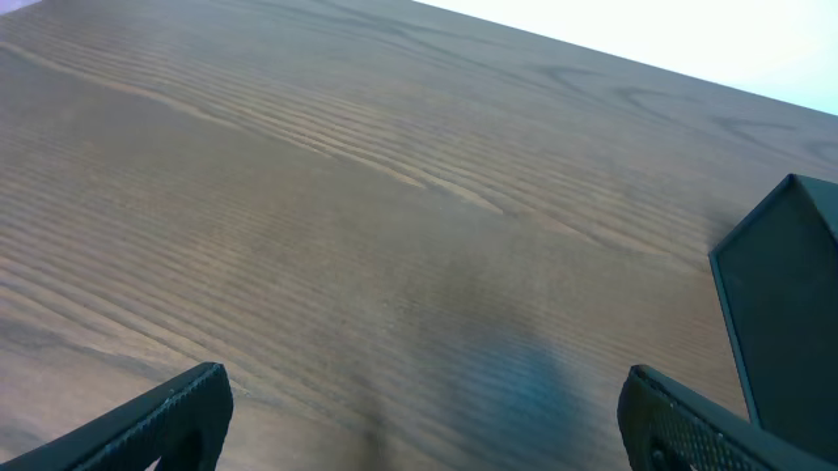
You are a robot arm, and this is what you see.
How far are the gripper fingertips from the box at (792,314)?
(A) 23.7 centimetres (B) 41.6 centimetres (C) 73.1 centimetres
A

